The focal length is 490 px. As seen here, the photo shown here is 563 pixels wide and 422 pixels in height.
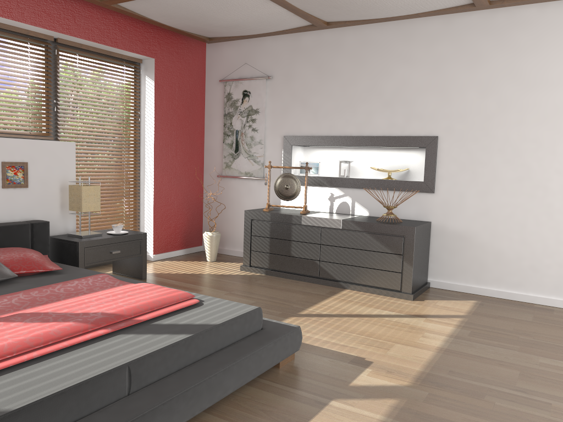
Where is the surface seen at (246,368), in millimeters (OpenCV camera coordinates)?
(-162, 729, 2257)

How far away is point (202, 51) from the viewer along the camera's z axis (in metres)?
5.58

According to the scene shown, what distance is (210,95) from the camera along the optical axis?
5650 millimetres

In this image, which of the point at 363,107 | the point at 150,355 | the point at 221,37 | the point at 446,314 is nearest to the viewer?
the point at 150,355

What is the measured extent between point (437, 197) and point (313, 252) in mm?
1223

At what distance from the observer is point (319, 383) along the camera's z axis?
2421 mm

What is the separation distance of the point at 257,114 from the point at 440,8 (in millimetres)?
2143

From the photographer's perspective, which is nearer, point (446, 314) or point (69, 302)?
point (69, 302)

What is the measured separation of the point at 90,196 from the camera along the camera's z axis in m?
3.99

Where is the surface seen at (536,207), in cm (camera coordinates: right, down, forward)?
(208, -3, 398)

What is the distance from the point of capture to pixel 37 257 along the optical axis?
3199mm

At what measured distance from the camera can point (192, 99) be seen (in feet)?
18.1

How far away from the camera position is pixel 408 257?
3.99m

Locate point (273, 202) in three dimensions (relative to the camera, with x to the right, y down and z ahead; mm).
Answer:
(-87, -93, 5299)

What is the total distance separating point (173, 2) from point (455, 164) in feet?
9.01

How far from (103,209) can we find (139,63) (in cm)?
157

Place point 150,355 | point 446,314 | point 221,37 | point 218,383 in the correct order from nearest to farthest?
point 150,355 → point 218,383 → point 446,314 → point 221,37

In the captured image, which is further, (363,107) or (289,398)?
(363,107)

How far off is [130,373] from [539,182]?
350 cm

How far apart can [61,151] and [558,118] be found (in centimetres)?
404

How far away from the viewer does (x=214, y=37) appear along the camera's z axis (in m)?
5.19

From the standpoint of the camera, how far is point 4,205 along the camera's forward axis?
3.69 m

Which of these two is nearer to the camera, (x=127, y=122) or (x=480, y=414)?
(x=480, y=414)
